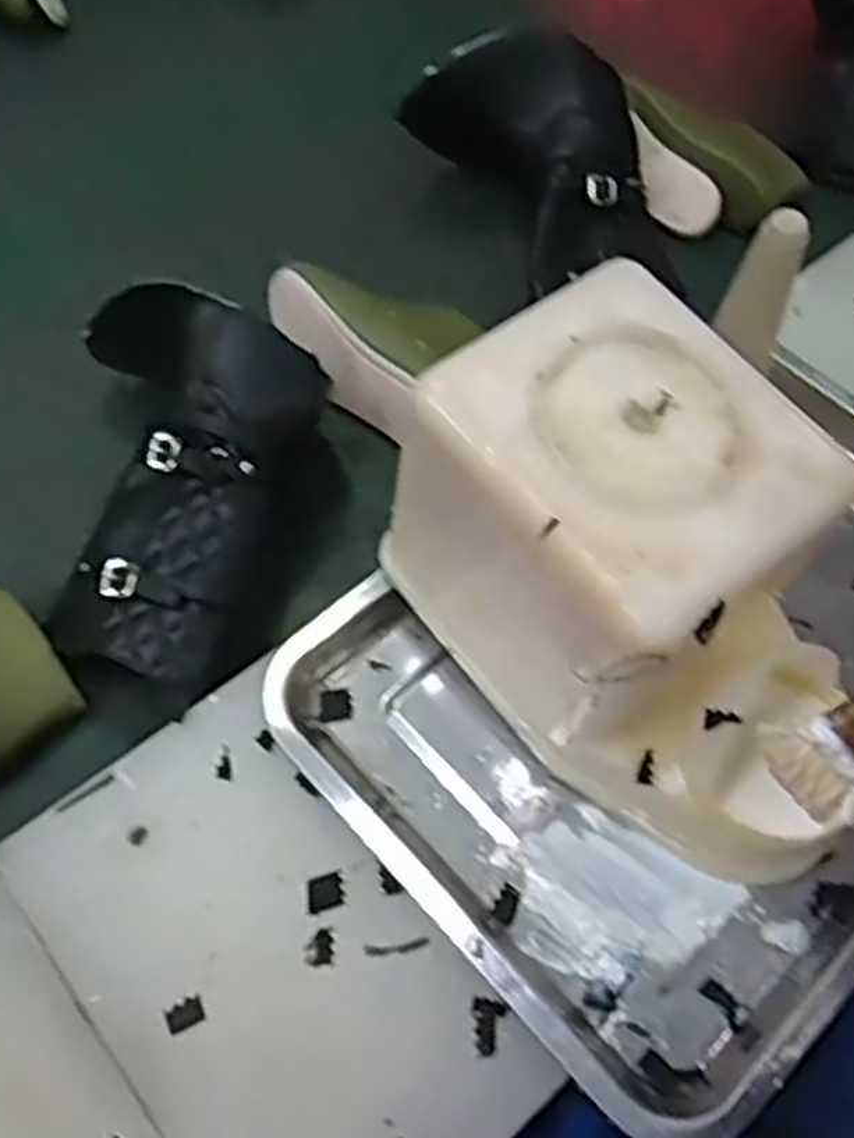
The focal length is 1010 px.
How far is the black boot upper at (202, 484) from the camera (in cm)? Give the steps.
Edge pixels: (223, 298), (102, 660)
Real size: about 21.5 cm
Size in pixels = sqrt((223 - 102)^2 + (660 - 298)^2) = 382 px
Depth = focal length * real size / size in pixels = 1010 * 21.5 / 382 = 56.8 cm
